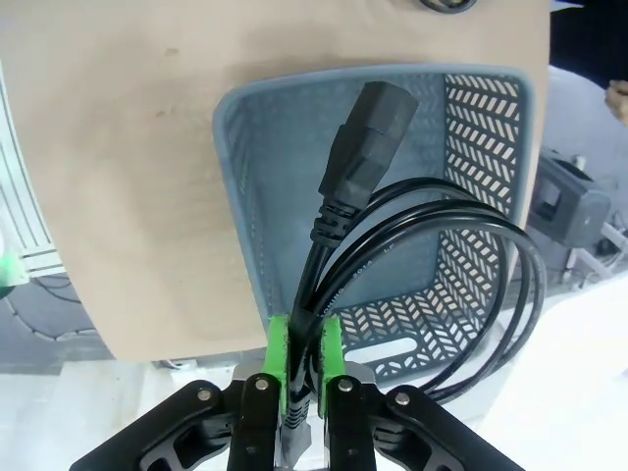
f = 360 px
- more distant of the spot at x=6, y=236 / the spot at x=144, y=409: The spot at x=144, y=409.
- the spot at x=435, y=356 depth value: 368 millimetres.
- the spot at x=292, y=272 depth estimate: 405 millimetres.
